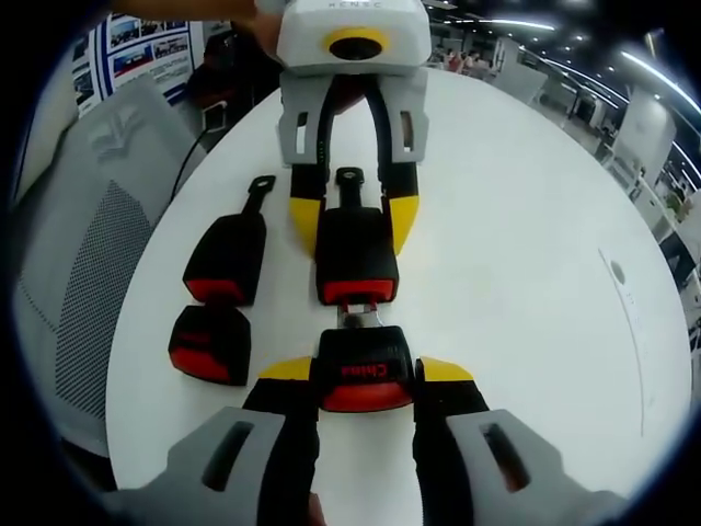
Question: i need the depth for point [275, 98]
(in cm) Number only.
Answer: 49.7

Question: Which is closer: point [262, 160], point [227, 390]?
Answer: point [227, 390]

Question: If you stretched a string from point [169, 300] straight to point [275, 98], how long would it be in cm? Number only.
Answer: 60.5

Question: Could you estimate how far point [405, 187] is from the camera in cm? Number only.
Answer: 14.2

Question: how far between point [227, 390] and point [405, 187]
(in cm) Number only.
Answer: 17.7

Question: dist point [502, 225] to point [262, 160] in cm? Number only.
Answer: 31.1

